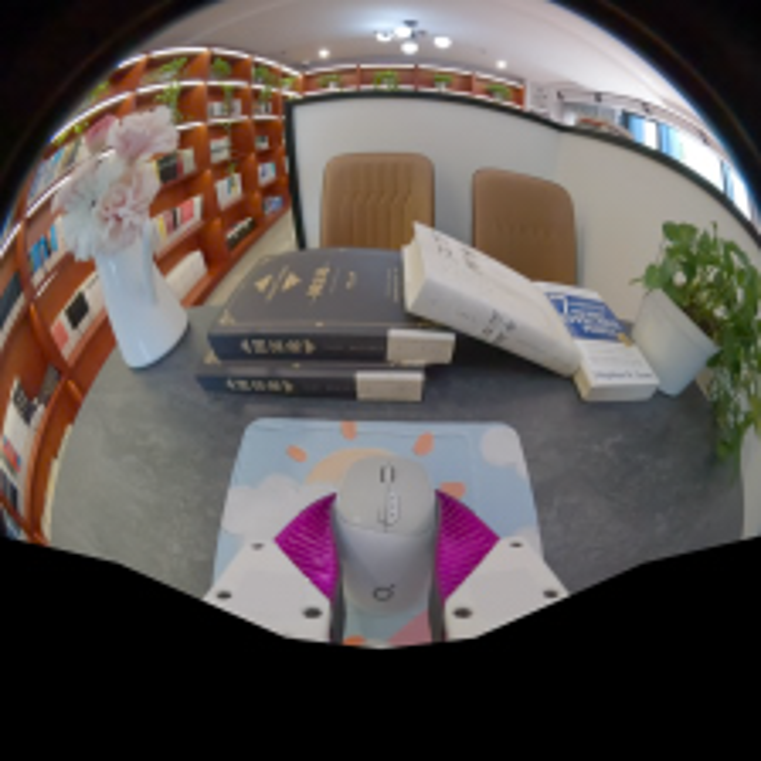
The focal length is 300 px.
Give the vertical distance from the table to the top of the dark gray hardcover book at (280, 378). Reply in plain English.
It reaches 33 millimeters.
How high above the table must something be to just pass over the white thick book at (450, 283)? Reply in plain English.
It reaches 112 millimeters.
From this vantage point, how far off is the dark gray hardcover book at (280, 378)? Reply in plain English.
Somewhere near 271 millimeters.
